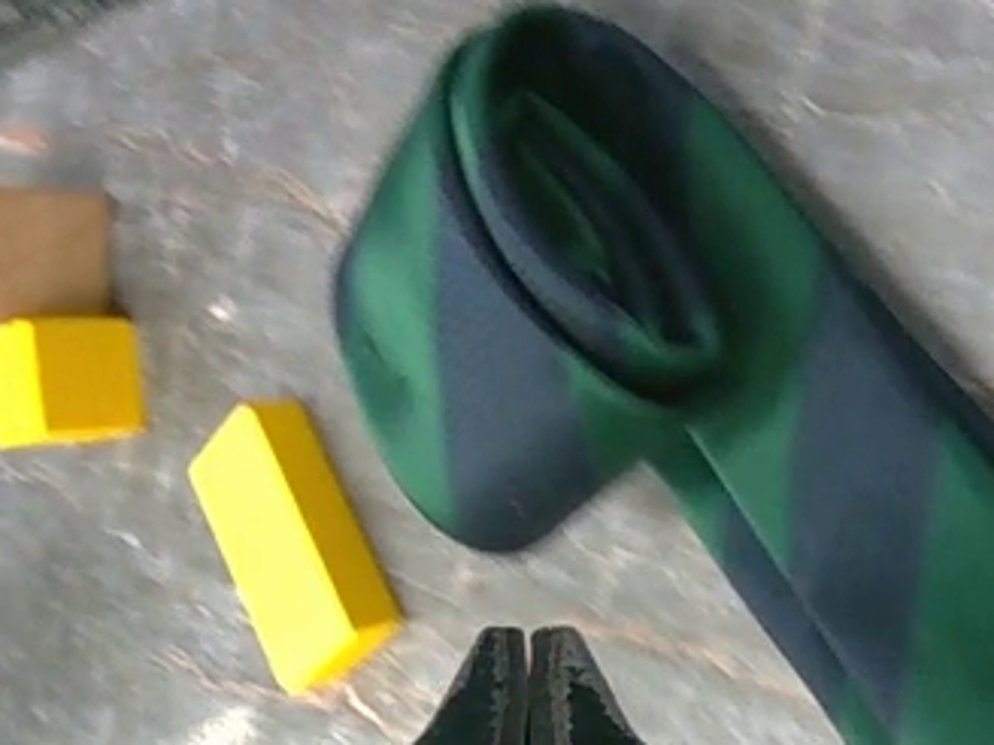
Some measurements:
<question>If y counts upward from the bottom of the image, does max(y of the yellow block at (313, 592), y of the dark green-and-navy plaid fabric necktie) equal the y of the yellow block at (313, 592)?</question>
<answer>No</answer>
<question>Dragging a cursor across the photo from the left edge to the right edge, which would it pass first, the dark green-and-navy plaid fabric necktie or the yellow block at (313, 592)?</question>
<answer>The yellow block</answer>
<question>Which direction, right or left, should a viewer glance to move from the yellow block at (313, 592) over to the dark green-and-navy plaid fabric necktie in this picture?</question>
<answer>Right</answer>
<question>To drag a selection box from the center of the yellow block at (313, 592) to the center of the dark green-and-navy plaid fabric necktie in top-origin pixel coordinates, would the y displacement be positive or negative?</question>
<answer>Negative</answer>
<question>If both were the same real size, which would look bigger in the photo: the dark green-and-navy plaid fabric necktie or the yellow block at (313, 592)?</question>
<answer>The dark green-and-navy plaid fabric necktie</answer>
